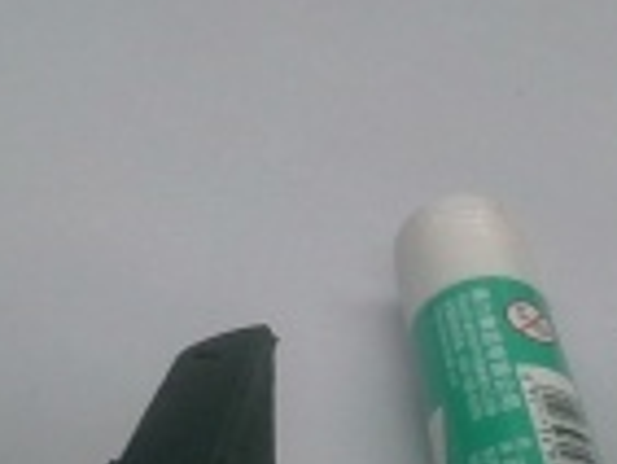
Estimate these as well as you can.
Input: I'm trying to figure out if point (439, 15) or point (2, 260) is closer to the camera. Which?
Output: point (2, 260)
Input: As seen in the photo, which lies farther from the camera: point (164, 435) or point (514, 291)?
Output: point (514, 291)
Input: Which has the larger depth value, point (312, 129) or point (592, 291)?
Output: point (312, 129)
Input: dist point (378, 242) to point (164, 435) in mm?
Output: 137
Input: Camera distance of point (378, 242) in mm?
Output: 211
